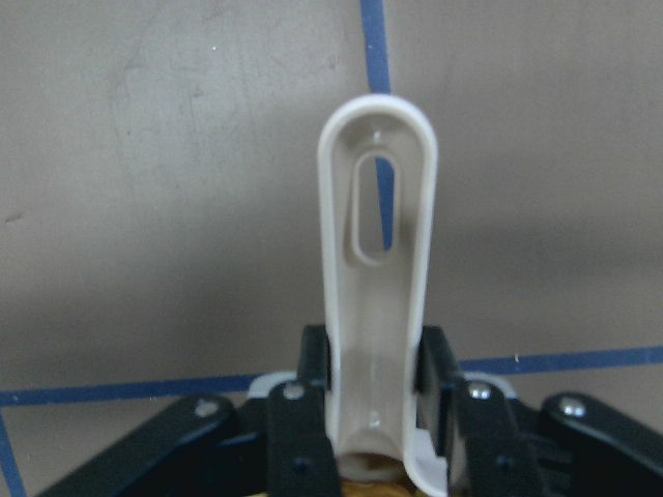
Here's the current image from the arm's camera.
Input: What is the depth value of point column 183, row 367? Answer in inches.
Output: 10.2 inches.
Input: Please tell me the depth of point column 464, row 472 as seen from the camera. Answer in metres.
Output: It's 0.085 metres away.
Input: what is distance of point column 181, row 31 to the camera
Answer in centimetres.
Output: It's about 22.9 centimetres away.
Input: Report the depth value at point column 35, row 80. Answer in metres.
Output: Roughly 0.239 metres.
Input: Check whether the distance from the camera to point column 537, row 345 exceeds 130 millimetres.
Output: yes
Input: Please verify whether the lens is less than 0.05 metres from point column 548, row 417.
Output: no
